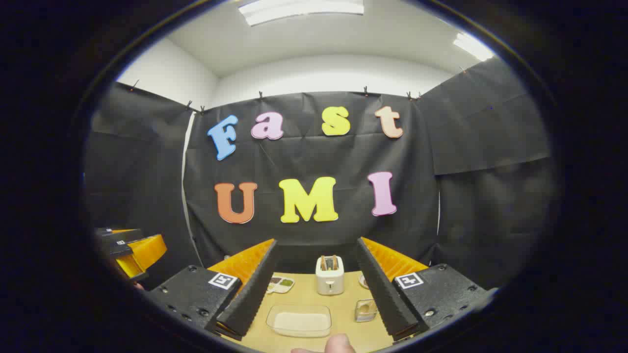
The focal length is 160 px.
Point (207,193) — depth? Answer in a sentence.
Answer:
The camera is separated from point (207,193) by 33.5in.
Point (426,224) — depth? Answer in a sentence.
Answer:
The camera is separated from point (426,224) by 32.6in.
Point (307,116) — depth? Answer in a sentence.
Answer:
The camera is separated from point (307,116) by 39.6in.
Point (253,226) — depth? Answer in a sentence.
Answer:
The camera is separated from point (253,226) by 35.1in.
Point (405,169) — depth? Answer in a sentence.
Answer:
The camera is separated from point (405,169) by 36.3in.
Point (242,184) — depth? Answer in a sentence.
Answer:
The camera is separated from point (242,184) by 36.7in.
